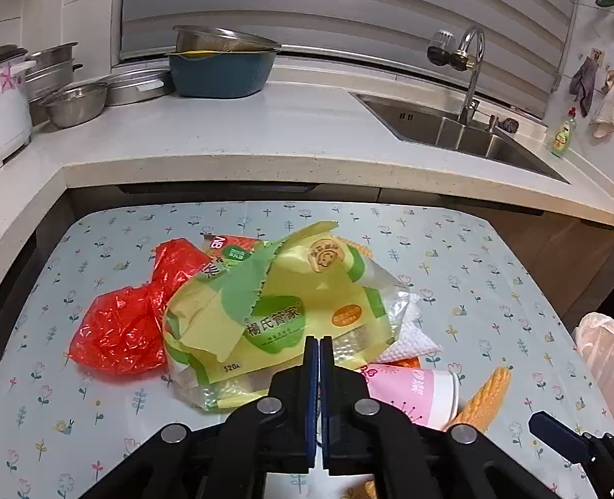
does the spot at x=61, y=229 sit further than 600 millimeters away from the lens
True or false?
false
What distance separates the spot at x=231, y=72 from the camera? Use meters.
Looks like 0.583 meters.
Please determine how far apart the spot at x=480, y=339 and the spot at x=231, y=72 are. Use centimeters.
About 66.6 centimeters.
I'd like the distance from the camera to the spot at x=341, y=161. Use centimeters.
42.1 centimeters from the camera.
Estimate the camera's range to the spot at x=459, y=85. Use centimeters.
Estimated at 91.9 centimeters.
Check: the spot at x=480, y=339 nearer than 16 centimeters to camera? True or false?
false
